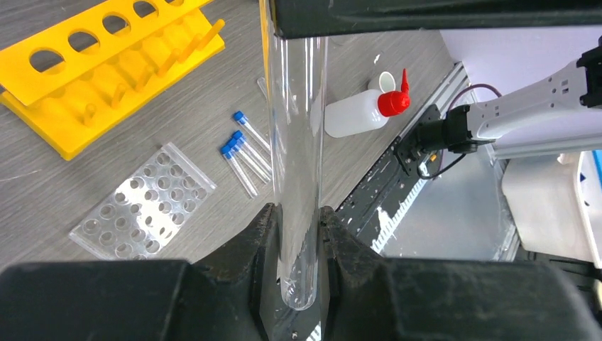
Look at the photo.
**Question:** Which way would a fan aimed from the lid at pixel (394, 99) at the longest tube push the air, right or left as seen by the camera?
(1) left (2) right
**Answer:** 1

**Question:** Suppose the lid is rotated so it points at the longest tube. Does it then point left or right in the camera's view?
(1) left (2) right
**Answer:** 1

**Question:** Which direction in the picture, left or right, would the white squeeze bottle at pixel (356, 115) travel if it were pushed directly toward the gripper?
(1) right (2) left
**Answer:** 2

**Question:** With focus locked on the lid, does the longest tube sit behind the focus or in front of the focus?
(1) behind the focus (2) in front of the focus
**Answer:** 2

